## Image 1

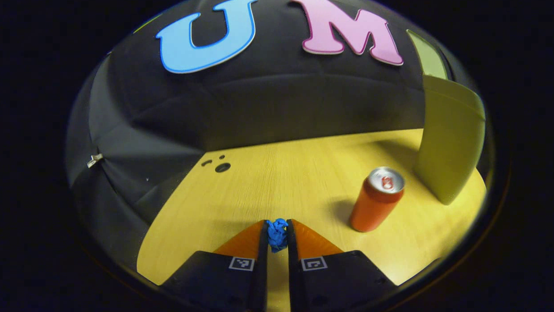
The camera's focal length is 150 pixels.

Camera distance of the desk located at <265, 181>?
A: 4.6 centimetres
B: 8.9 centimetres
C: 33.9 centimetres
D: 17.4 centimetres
C
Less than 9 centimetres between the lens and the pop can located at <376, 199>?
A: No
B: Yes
A
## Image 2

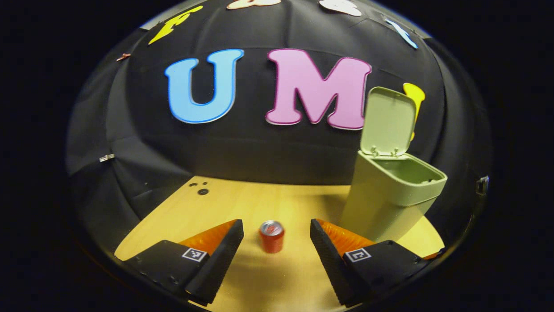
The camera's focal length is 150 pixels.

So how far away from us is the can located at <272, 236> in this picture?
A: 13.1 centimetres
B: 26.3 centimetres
B
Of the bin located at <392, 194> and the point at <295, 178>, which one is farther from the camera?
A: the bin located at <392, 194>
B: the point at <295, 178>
B
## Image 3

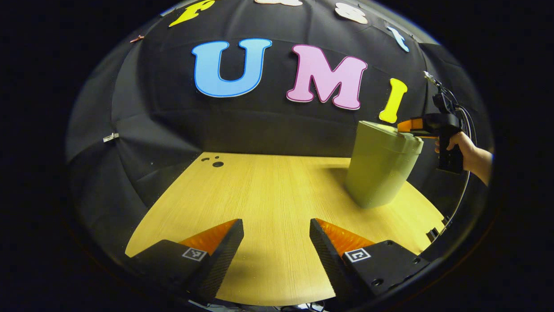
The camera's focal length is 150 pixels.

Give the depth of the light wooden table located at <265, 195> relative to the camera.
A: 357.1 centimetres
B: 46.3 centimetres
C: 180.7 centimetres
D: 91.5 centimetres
B
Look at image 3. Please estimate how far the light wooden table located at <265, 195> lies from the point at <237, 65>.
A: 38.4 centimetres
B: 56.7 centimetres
B
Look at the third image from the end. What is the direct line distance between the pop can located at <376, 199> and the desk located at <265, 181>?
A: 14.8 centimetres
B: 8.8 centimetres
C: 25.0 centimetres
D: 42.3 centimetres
C
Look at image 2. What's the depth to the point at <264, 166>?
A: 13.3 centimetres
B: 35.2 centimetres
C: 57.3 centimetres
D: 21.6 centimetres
C
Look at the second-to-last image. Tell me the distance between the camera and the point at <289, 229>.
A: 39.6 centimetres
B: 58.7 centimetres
A
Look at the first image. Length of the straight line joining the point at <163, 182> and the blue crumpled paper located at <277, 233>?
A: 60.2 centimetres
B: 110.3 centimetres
A
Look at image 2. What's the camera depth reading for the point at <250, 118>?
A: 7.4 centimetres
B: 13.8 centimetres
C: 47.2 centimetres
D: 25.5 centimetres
C
